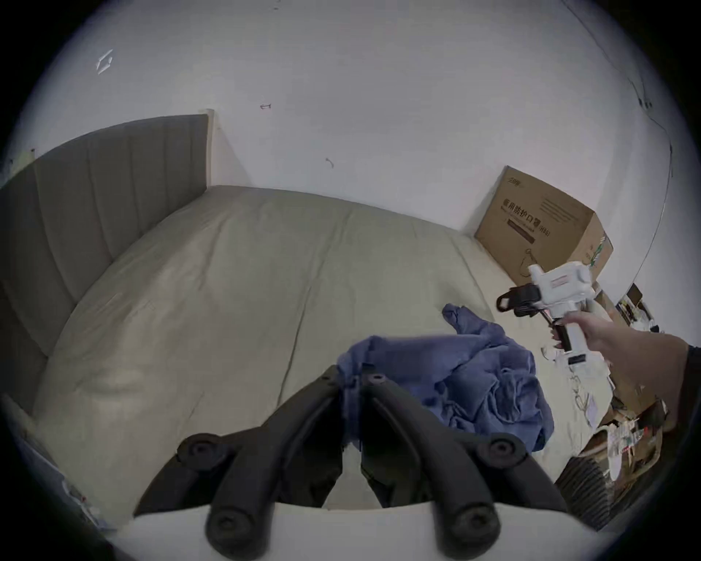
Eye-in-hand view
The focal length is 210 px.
Q1. How far is the surface at 399,182 to the surface at 385,209? Spell it out.
A1. fifteen centimetres

Q2. Which is closest to the camera between the surface at 493,247 and the surface at 314,305?
A2. the surface at 314,305

Q3. the camera and the surface at 340,348 more than 17 centimetres apart?
A3. yes

Q4. Guess how far the surface at 399,182 is from the lens. Spell it out.
A4. ninety-two centimetres

Q5. Which one is deeper in the image, the surface at 202,290 or the surface at 314,109?
A5. the surface at 314,109

Q6. How far is the surface at 385,209 from me, looking through this camera? Spell it out.
A6. ninety-nine centimetres

